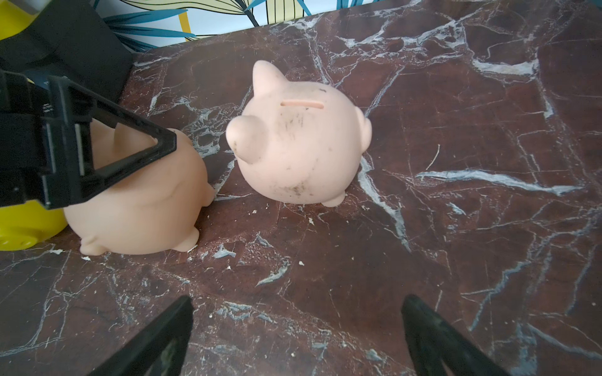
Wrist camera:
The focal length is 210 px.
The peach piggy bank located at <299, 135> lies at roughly 15.1 centimetres from the camera.
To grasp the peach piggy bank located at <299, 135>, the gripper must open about 9.9 centimetres.
